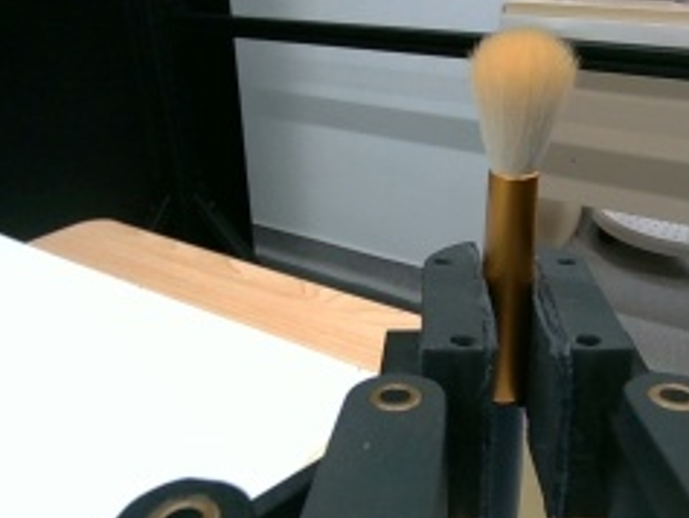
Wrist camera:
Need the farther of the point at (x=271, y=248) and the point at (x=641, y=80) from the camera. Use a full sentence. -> In this photo, of the point at (x=271, y=248) and the point at (x=641, y=80), the more distant one is the point at (x=271, y=248).
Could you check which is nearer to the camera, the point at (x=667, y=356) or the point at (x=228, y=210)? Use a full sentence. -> Checking the point at (x=667, y=356) against the point at (x=228, y=210), the one with less depth is the point at (x=667, y=356).
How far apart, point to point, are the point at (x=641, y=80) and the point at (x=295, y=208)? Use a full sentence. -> Going straight from the point at (x=641, y=80) to the point at (x=295, y=208) covers 103 cm.
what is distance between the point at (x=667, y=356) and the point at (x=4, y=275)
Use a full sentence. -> The distance from the point at (x=667, y=356) to the point at (x=4, y=275) is 127 cm.
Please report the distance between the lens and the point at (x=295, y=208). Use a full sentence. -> The camera's distance to the point at (x=295, y=208) comes out to 188 cm.
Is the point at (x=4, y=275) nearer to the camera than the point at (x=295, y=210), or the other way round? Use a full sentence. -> Looking at the point at (x=295, y=210) and the point at (x=4, y=275), the camera sits closer to the point at (x=4, y=275).
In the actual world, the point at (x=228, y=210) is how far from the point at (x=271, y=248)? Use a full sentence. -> The point at (x=228, y=210) and the point at (x=271, y=248) sit about 28 cm from each other.
